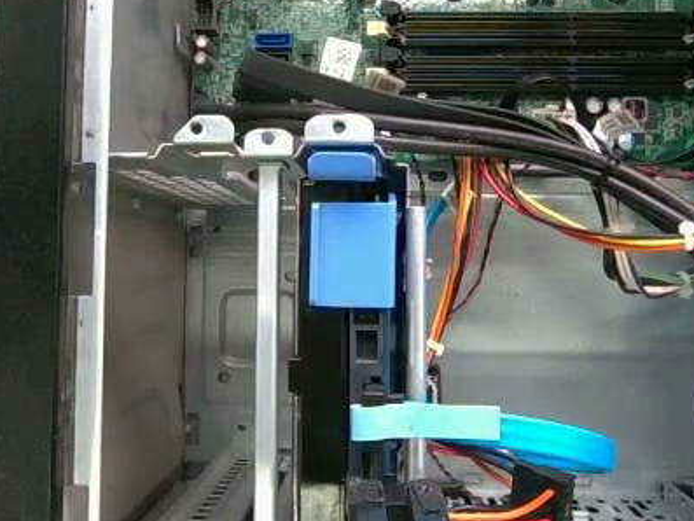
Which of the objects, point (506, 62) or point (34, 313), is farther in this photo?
point (506, 62)

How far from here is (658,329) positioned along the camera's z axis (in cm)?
32.3

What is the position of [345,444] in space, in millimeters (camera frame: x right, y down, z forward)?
(0, 46, 176)

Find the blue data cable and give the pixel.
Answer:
[497, 429]

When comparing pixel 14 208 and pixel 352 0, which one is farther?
pixel 352 0

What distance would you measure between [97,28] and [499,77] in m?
0.19

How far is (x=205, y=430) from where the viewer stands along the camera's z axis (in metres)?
0.33

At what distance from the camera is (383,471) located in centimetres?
17.8

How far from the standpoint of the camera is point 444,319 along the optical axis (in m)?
0.25

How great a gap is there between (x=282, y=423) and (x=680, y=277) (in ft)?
0.63

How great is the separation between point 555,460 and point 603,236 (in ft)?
0.30

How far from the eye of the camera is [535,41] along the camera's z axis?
0.30 metres

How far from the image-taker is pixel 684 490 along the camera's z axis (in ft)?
1.03

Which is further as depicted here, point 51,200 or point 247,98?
point 247,98

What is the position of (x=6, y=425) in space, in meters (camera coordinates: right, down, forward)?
(-0.077, 0.037, 0.158)

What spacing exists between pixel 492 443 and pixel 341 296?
0.162ft

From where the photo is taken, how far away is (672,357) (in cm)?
32.3

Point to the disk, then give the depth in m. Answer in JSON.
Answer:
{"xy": [350, 336], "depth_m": 0.177}

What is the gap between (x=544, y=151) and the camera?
24.7cm
